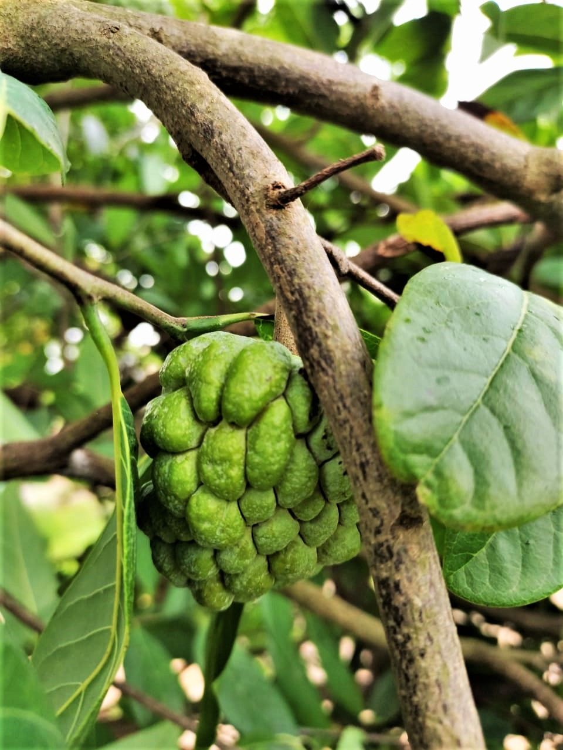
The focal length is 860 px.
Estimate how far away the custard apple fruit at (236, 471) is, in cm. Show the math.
Endpoints: (220, 331), (220, 611)
Physical size ≈ 7.7 cm
Size in the image = 611 − 331 = 280 px
Depth = focal length × physical size ÷ size in the image = 860 × 7.7 ÷ 280 = 23.6 cm
